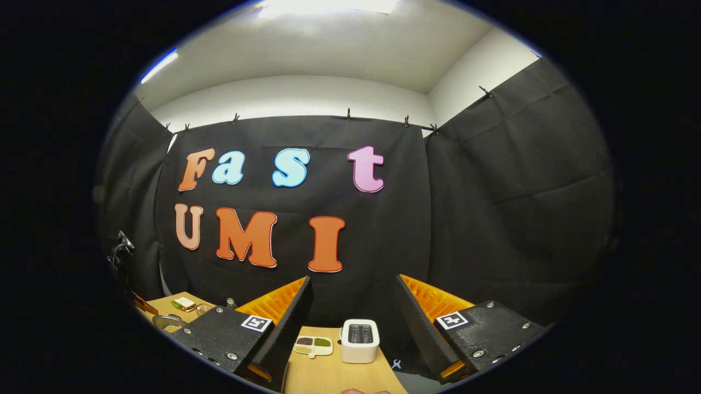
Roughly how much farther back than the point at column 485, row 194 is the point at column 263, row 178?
195mm.
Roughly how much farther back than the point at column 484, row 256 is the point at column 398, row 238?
248mm.
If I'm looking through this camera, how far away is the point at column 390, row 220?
732mm.
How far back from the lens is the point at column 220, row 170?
703mm.
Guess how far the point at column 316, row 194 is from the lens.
713mm.
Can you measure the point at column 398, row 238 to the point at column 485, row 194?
423mm.
